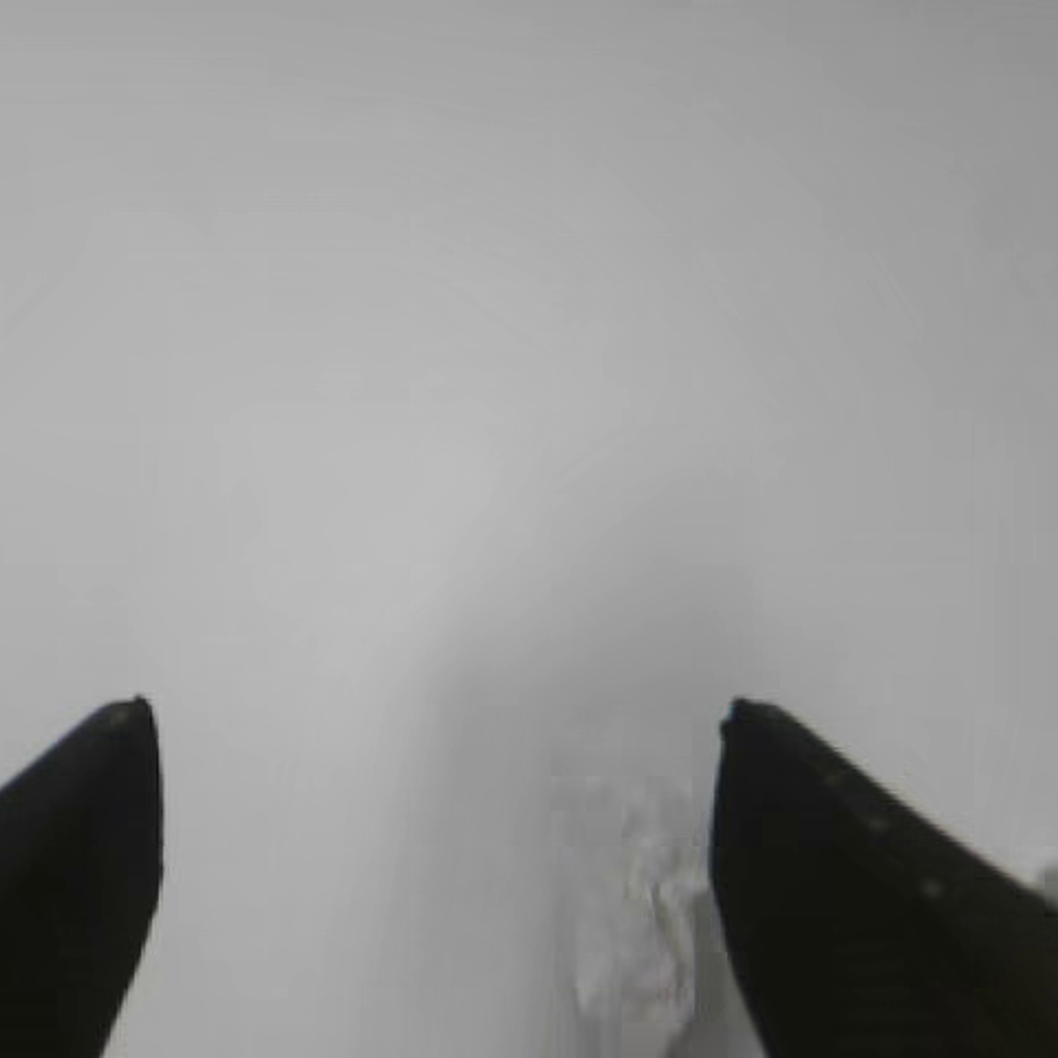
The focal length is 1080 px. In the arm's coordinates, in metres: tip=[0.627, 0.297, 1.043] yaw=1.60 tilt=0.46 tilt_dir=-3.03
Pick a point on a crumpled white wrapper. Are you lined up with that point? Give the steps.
Crumpled white wrapper: pixel (631, 904)
Going straight down, the gripper lands at: (452, 658)
Error right in the image ≈ 0.061 m
Error up in the image ≈ -0.079 m
Image right, in the arm's axes = (cos(yaw), sin(yaw)) = (cos(1.60), sin(1.60)) = (-0.029, 1.000)
Image up, in the arm's axes = (-sin(yaw), cos(yaw)) = (-1.000, -0.029)
Move = error right × image right + error up × image up = 0.061 × (-0.029, 1.000) + (-0.079) × (-1.000, -0.029) = (0.077, 0.063) m
Target = tip + move = (0.627, 0.297) + (0.077, 0.063) = (0.704, 0.360) m
Distance to move = √(0.077² + 0.063²) = 0.099 m
Lined up (within 0.02 m)? 0.099 ≥ 0.02, so no
